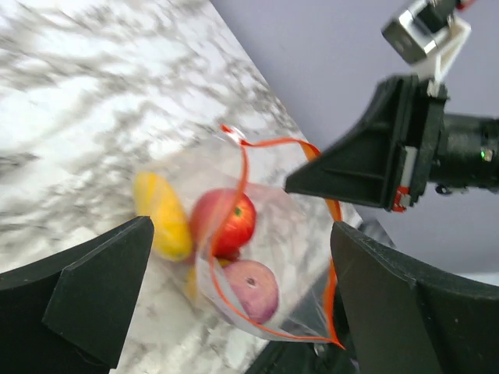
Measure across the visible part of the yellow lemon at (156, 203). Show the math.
Real size ≈ 12.3 cm
Edge pixels: (142, 172), (182, 260)
Size in pixels = √((182 − 142)² + (260 − 172)²) = 97 px
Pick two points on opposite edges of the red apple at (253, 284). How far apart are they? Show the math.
Real size ≈ 6.9 cm
Edge pixels: (241, 260), (271, 317)
Size in pixels = √((271 − 241)² + (317 − 260)²) = 64 px
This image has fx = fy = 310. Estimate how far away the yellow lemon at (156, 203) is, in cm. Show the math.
Depth = focal length × real size ÷ size in pixels = 310 × 12.3 ÷ 97 = 39.3 cm
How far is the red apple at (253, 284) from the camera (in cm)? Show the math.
Depth = focal length × real size ÷ size in pixels = 310 × 6.9 ÷ 64 = 33.4 cm
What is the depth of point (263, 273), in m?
0.343
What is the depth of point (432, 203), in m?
0.683
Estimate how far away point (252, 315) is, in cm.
31.5
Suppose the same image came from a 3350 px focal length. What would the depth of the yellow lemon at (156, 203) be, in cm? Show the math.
Depth = focal length × real size ÷ size in pixels = 3350 × 12.3 ÷ 97 = 424.8 cm
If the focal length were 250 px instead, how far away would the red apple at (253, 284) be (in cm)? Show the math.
Depth = focal length × real size ÷ size in pixels = 250 × 6.9 ÷ 64 = 27.0 cm
